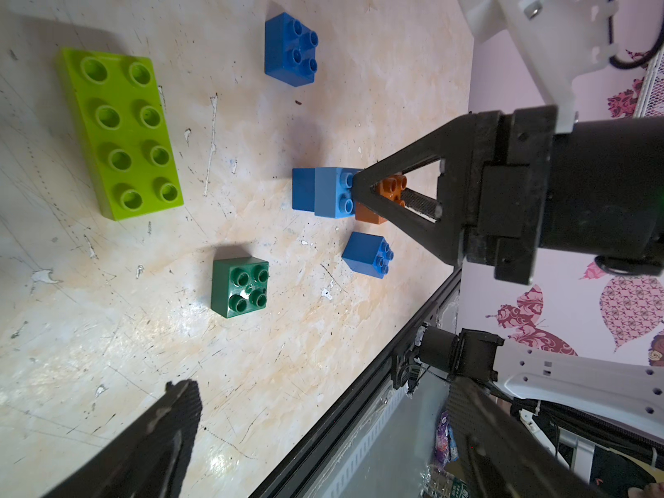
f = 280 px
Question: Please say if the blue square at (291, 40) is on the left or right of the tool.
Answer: left

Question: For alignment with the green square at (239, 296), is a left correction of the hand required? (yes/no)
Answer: yes

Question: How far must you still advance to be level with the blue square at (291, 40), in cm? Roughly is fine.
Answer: 16 cm

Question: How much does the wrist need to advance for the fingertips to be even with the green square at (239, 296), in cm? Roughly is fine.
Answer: 8 cm

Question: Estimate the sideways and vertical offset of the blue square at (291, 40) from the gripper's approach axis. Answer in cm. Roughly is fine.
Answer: 2 cm left, 11 cm up

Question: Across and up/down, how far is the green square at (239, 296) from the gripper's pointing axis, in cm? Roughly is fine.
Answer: 5 cm left, 2 cm down

